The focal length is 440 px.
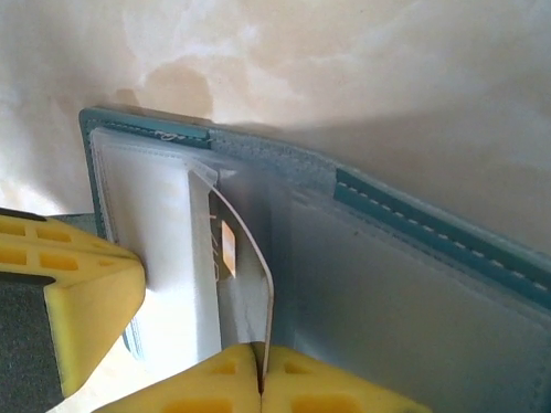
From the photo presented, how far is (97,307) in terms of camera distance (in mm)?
118

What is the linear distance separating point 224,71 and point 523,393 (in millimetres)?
92

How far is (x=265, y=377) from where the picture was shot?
75 millimetres

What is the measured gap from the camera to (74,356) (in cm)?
11.3

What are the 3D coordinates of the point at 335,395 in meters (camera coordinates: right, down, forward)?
(0.010, 0.031, 0.071)

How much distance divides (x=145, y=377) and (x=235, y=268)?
0.116 metres

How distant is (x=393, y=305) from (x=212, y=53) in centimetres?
7.1

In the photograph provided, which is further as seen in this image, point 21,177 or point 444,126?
point 21,177

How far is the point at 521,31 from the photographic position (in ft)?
0.223

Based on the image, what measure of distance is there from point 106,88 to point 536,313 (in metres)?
0.126

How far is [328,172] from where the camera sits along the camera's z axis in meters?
0.091

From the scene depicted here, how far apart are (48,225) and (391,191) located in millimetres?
110

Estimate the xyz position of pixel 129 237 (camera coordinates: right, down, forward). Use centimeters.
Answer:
(-4.7, 1.0, 13.8)

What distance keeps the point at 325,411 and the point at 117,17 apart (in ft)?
0.367

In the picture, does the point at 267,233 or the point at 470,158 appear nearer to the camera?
the point at 470,158

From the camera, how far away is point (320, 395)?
71mm

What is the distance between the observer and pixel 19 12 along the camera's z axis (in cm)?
14.7

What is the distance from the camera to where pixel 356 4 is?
8.1 centimetres

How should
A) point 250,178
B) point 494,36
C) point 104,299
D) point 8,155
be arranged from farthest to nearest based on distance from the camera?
point 8,155 → point 104,299 → point 250,178 → point 494,36

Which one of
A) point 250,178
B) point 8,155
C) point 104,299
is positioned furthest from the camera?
point 8,155

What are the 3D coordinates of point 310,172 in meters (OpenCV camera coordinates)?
(0.007, -0.007, 0.092)

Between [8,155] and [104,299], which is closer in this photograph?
[104,299]

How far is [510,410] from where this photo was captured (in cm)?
8.3
